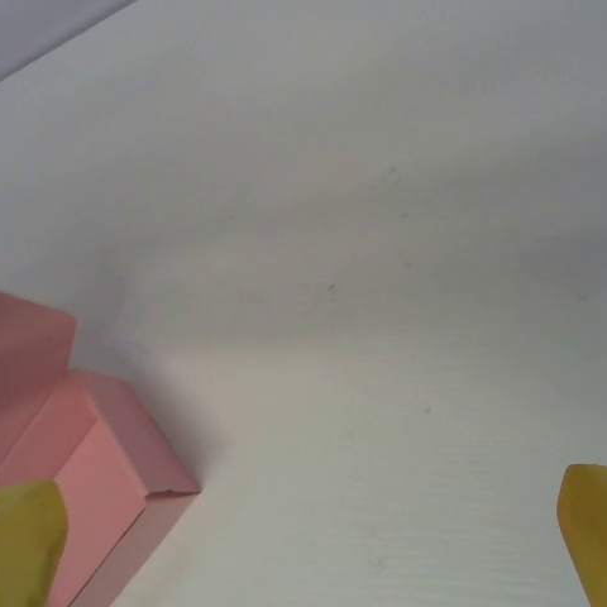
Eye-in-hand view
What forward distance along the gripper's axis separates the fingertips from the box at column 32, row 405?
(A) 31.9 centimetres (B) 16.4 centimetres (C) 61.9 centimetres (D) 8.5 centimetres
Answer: B
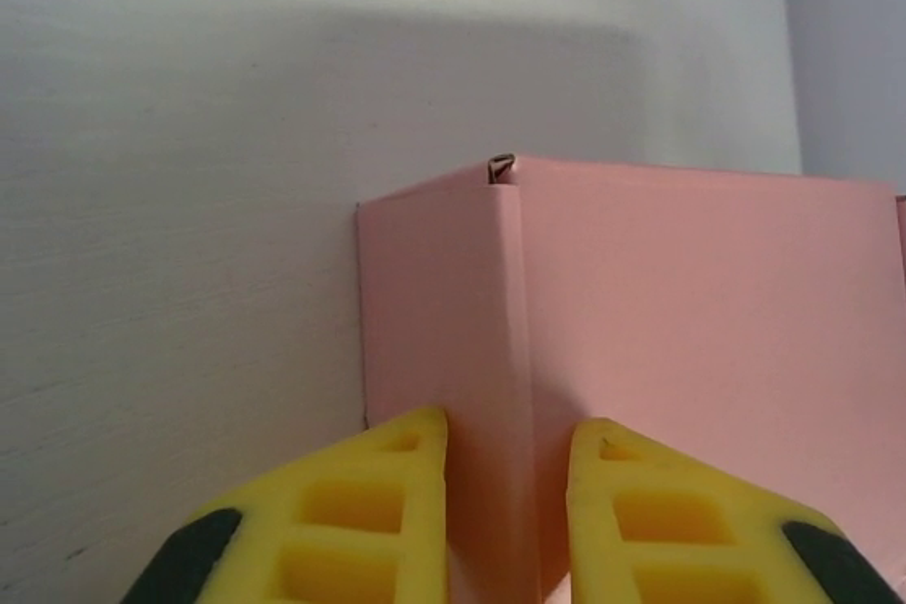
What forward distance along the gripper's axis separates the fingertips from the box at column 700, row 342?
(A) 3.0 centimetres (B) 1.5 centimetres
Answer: B
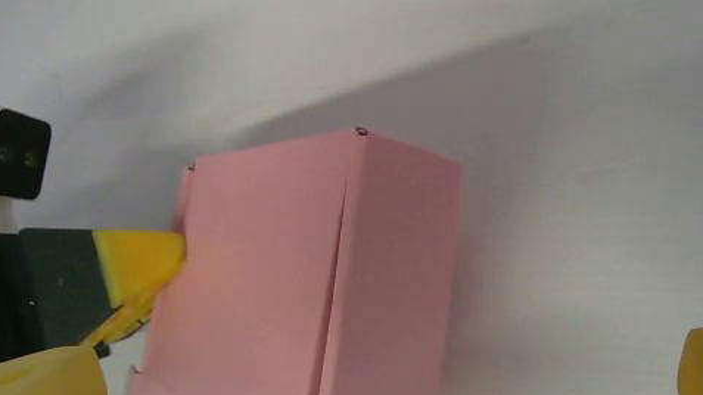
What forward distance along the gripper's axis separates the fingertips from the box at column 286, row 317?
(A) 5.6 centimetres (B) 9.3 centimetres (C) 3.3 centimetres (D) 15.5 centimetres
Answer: A
